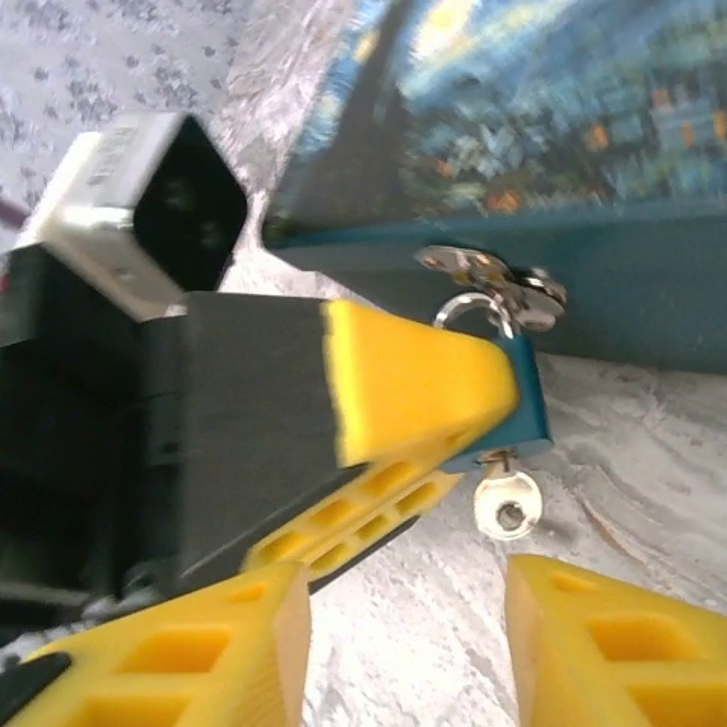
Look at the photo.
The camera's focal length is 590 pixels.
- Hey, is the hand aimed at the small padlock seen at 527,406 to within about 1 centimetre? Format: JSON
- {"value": false}
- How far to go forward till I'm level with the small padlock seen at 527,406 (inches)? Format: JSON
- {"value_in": 1.3}
